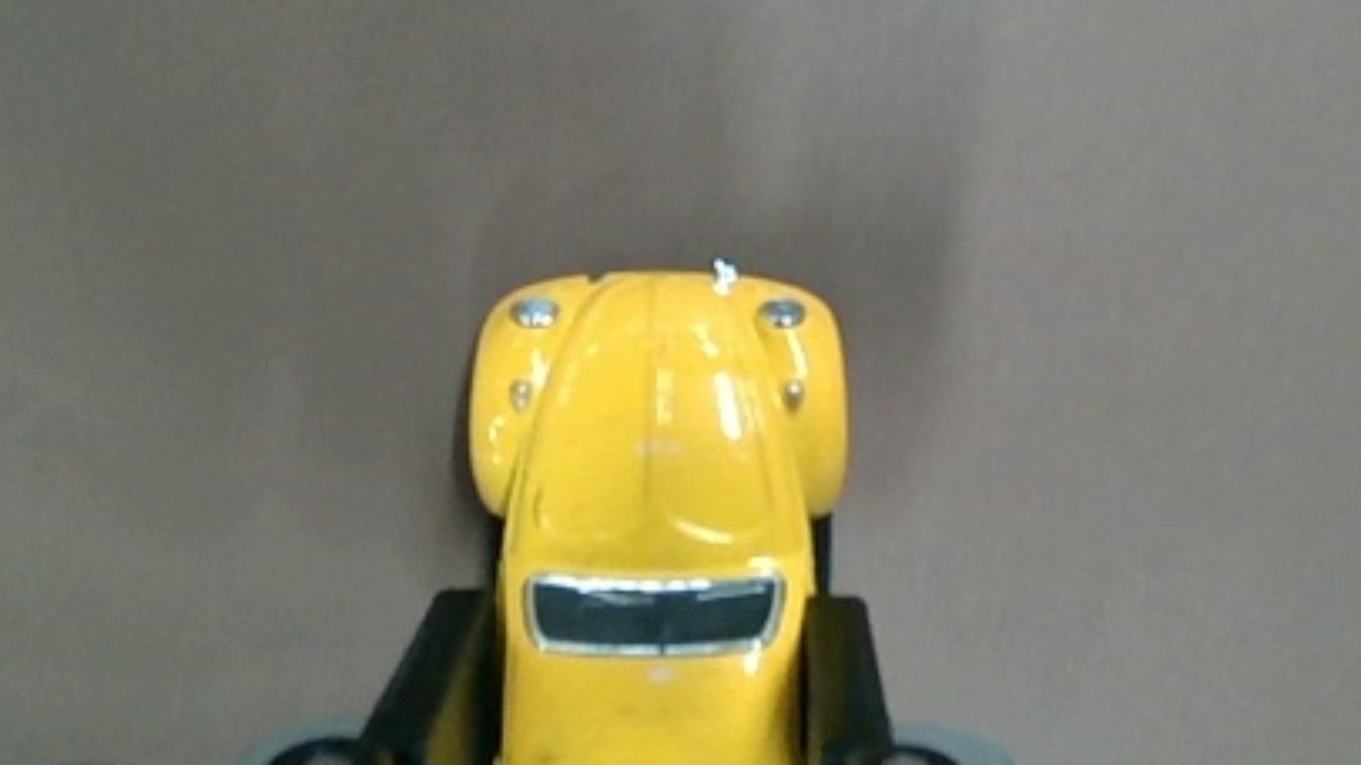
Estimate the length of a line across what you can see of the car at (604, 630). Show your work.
True size ≈ 3.4 cm
Endpoints: (497, 630), (802, 630)
Apparent size = 802 - 497 = 305 px
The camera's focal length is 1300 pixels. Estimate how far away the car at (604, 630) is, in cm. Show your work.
Depth = focal length · true size / apparent size = 1300 · 3.4 / 305 = 14.5 cm
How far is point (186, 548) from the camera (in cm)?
17.5
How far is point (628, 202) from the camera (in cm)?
18.0
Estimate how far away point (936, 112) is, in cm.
18.3
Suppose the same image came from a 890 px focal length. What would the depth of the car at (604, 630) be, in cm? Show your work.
Depth = focal length · true size / apparent size = 890 · 3.4 / 305 = 9.9 cm
